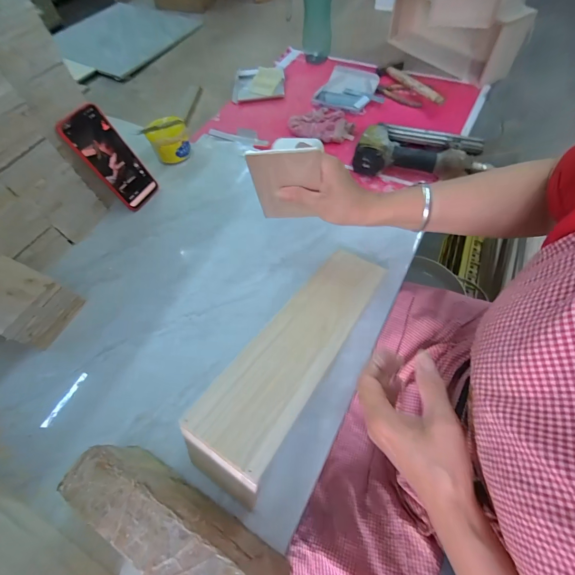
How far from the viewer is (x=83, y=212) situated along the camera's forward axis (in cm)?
53.0

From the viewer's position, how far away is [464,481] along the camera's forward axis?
239 mm

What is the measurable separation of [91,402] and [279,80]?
2.733 feet

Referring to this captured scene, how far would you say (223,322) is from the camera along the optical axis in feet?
1.47

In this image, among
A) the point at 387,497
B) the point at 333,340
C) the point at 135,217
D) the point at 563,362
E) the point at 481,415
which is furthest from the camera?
the point at 135,217

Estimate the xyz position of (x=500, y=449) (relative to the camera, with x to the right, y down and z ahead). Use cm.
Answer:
(14.8, 11.3, 20.9)

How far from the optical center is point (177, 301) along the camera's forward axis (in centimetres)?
46.9

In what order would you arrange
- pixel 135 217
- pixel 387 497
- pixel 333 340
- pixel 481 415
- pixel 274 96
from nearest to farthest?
pixel 481 415 < pixel 333 340 < pixel 387 497 < pixel 135 217 < pixel 274 96

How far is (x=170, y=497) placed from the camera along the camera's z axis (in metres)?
0.27

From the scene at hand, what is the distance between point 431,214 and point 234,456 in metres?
0.34

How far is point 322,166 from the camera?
0.36 metres

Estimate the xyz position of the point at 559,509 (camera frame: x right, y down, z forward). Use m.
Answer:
(0.153, 0.125, 0.170)

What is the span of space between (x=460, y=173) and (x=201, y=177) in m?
0.49

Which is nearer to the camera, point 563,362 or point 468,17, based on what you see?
point 563,362

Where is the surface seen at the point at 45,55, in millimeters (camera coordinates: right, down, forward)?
(-334, -321, 416)

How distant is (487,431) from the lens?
0.22m

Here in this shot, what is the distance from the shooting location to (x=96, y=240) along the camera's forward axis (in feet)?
1.79

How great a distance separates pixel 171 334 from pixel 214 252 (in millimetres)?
153

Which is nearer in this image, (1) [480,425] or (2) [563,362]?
(2) [563,362]

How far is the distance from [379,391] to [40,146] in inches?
22.11

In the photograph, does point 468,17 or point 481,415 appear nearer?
point 481,415

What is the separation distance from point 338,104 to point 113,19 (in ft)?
3.10

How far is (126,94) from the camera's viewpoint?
0.87m
